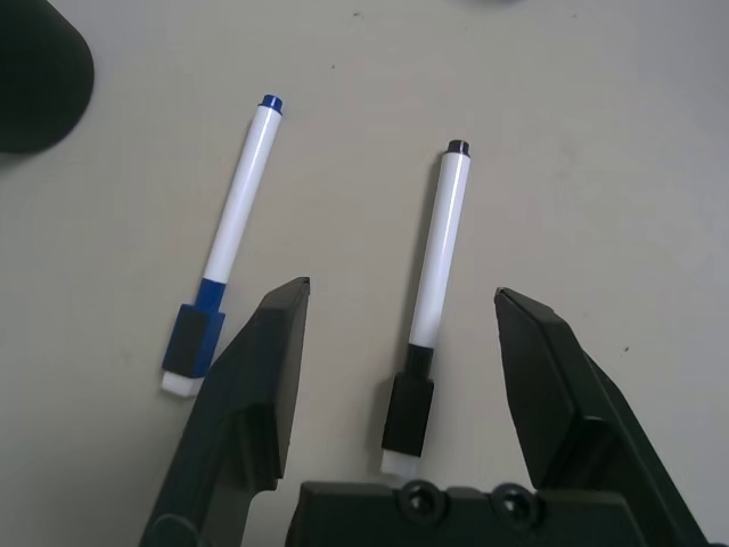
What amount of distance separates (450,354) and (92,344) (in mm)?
150

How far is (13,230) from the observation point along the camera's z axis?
20.4 cm

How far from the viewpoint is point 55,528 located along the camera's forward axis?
0.184 meters

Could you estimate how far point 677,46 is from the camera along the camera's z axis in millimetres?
171

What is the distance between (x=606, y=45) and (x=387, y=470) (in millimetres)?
184

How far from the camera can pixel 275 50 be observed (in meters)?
0.195

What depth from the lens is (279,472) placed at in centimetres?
8.9

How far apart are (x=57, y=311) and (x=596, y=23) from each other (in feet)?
0.840

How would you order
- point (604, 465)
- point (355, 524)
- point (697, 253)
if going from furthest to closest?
point (697, 253) > point (604, 465) > point (355, 524)

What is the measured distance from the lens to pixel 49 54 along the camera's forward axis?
6.72 inches

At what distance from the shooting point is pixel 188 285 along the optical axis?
0.617ft

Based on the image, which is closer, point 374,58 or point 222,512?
point 222,512

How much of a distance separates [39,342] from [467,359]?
0.601 feet

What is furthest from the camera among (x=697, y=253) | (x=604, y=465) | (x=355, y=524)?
(x=697, y=253)

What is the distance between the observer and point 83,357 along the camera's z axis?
0.627 ft

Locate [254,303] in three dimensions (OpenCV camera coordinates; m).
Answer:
(-0.044, 0.011, 0.183)

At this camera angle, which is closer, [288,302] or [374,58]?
[288,302]

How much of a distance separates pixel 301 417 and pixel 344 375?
24 mm

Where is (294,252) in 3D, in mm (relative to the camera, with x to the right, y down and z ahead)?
(-28, -10, 183)

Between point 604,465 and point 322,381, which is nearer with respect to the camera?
point 604,465

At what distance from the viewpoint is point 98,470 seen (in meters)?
0.184

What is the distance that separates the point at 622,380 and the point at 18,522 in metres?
0.246

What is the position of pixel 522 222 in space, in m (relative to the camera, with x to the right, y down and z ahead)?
(0.061, -0.020, 0.171)
